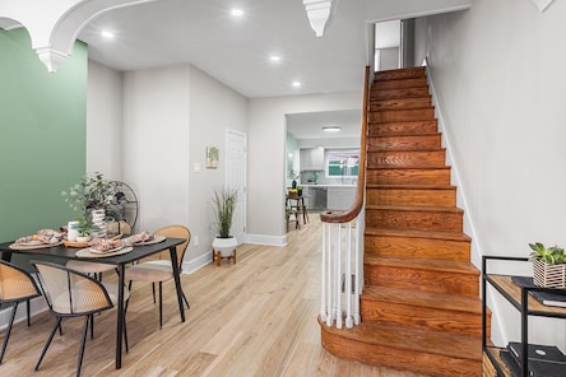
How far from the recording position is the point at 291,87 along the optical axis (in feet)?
17.4

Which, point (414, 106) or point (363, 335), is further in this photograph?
point (414, 106)

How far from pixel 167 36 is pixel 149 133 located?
1.53 m

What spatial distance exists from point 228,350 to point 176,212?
2.34 meters

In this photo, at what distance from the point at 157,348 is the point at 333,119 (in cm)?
562

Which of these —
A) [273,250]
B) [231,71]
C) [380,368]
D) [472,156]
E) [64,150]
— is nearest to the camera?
[380,368]

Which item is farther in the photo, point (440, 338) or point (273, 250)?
point (273, 250)

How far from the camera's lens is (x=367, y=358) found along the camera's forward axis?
220cm

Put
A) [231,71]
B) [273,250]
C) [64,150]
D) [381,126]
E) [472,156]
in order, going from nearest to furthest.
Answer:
[472,156], [64,150], [381,126], [231,71], [273,250]

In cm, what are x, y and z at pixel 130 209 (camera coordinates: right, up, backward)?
(-215, -29, -449)

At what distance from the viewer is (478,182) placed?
246 centimetres

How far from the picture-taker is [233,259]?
187 inches

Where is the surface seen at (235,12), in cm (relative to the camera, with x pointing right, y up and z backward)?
(-42, 157, -277)

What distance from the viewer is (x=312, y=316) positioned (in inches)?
117

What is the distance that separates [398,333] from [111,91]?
14.7ft

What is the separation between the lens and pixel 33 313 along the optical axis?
2953 millimetres

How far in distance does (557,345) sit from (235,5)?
10.1 ft

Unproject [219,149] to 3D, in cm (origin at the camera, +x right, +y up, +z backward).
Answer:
(-101, 63, -508)

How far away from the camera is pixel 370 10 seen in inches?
109

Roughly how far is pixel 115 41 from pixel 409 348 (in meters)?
3.97

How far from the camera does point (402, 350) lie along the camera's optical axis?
2.11 m

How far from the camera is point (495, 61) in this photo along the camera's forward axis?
2146mm

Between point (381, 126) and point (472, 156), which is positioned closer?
point (472, 156)
